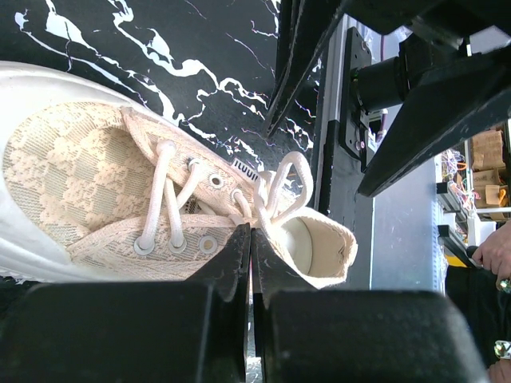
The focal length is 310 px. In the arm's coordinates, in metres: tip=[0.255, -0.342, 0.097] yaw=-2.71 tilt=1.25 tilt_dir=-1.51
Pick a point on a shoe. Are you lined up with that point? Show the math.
Shoe: at (93, 163)
Where the gripper would land, going straight down: (161, 241)
Gap right in the image ~ -0.060 m
Gap up in the image ~ 0.031 m
Image right, in the arm's axes = (cos(yaw), sin(yaw)) = (cos(-2.71), sin(-2.71)) = (-0.908, -0.418)
Image up, in the arm's axes = (-sin(yaw), cos(yaw)) = (0.418, -0.908)
Move = gap right * image right + gap up * image up = -0.060 * (-0.908, -0.418) + 0.031 * (0.418, -0.908) = (0.067, -0.003) m
New position = tip + move = (0.255, -0.342) + (0.067, -0.003) = (0.322, -0.345) m
Distance to move = sqrt(0.067**2 + (-0.003)**2) = 0.067 m
Lined up (within 0.02 m)? 0.067 >= 0.02, so no
